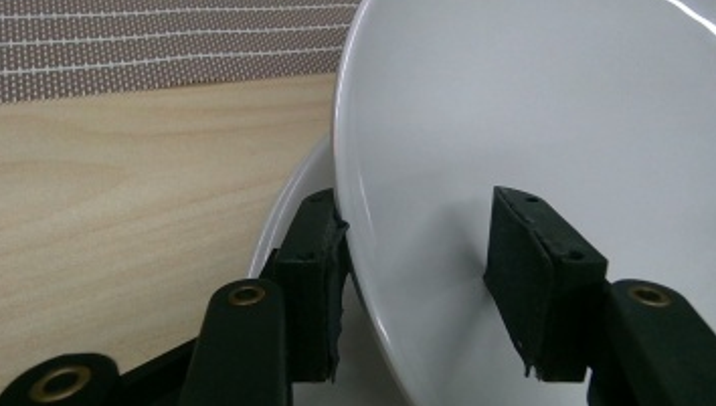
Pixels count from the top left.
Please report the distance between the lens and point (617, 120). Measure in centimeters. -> 14.1 centimeters.
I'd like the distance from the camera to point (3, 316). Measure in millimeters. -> 118 millimeters.
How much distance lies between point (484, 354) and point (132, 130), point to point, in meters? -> 0.131 meters.
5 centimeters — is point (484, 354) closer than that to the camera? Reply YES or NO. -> NO.
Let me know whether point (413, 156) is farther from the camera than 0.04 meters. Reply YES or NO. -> YES.
